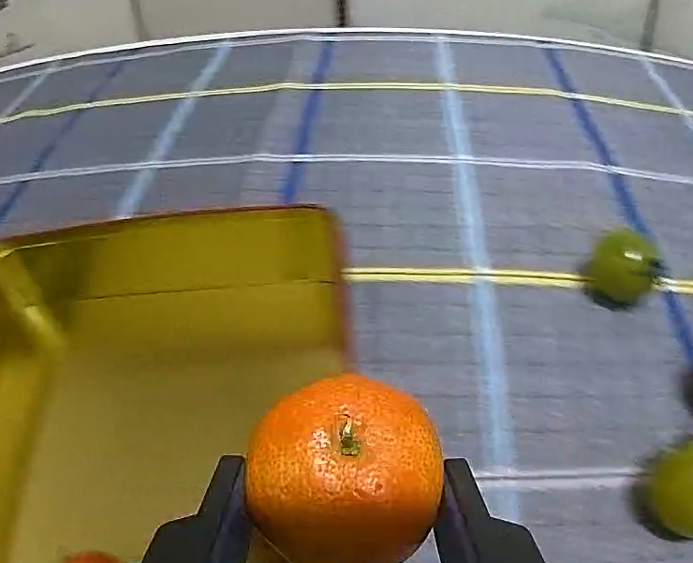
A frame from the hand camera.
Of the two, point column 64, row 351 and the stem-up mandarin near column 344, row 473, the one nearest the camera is the stem-up mandarin near column 344, row 473.
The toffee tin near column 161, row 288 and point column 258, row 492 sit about 19.7 centimetres from each other.
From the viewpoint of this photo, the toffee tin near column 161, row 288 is 27.9 centimetres away.
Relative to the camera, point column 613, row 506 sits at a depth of 19.3 centimetres.
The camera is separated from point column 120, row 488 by 20.7 centimetres.
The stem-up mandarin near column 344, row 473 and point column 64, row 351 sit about 21.2 centimetres from each other.
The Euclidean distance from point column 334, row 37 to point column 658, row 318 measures 40.8 centimetres.
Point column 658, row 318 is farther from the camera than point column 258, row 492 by 15.8 centimetres.
